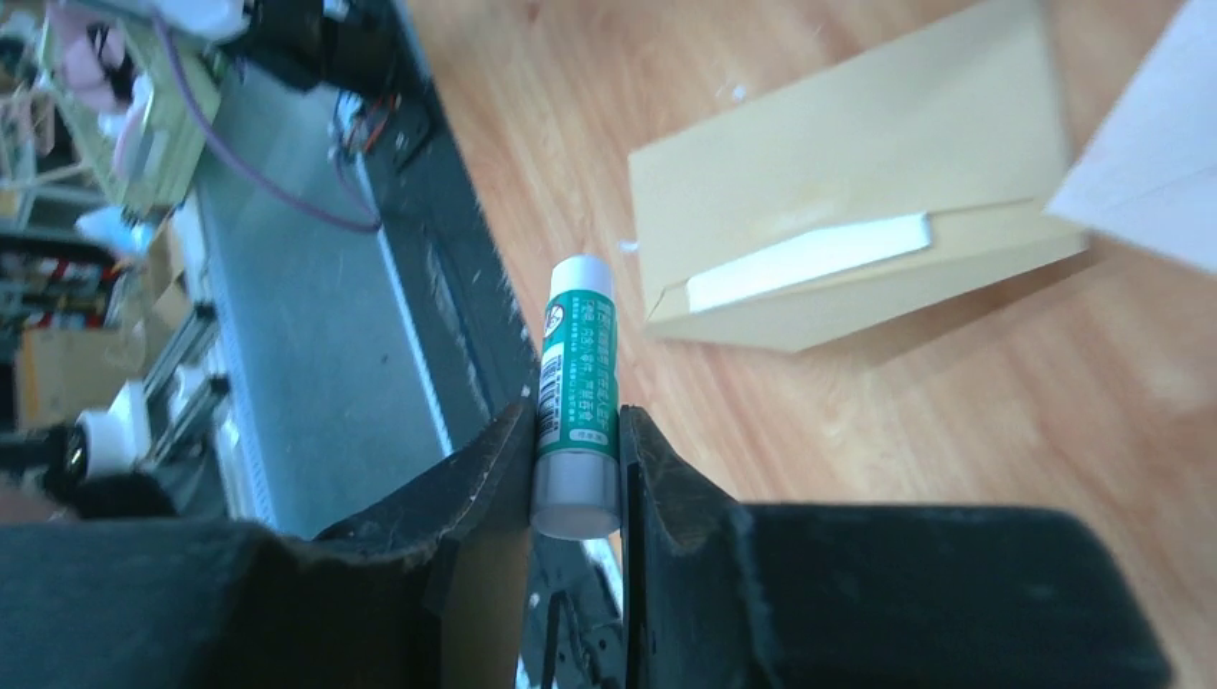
Width across the green-labelled glue stick, please. (Unit: centimeters) Tell me briefly.
=> Side to side, the width of the green-labelled glue stick is about 1.8 cm.
Quick one: depth of the green-labelled glue stick, in centimeters? Tell me briefly.
=> The camera is separated from the green-labelled glue stick by 14.0 cm.
